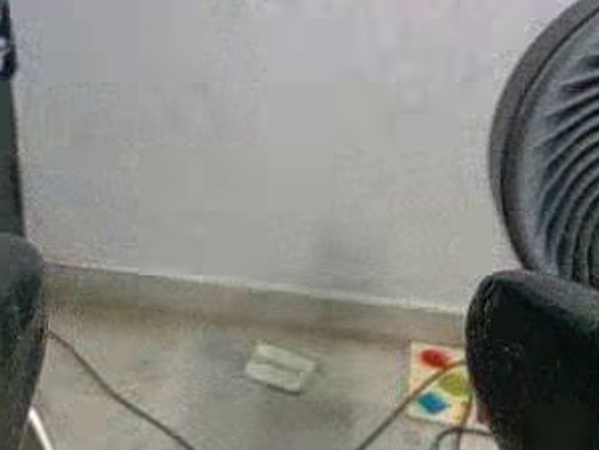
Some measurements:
(1) Can you tell how far pixel x=529, y=242 is from the camera? Roughly is fine.
Solution: 0.6 m.
(2) Distance of pixel x=380, y=438 from the lens? Roughly is fine.
Solution: Around 1.2 m.
(3) Measure the straight-line distance from pixel x=529, y=242 to pixel x=266, y=356. Roughly is fine.
Solution: Close to 0.8 m.
